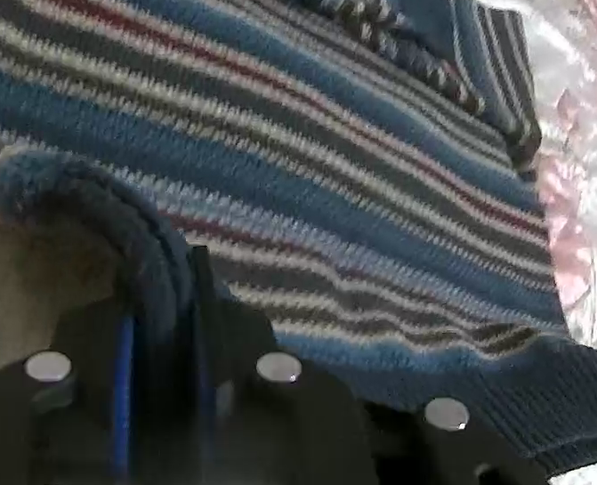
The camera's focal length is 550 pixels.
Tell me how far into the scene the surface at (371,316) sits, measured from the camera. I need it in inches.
12.9

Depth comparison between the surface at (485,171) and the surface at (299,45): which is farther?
surface at (485,171)

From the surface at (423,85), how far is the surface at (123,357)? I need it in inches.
16.9

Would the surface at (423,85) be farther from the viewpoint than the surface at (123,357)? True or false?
true

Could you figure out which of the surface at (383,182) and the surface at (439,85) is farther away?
surface at (439,85)

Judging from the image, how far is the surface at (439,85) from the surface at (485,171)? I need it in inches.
3.4

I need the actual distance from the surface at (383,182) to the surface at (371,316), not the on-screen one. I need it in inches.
3.7

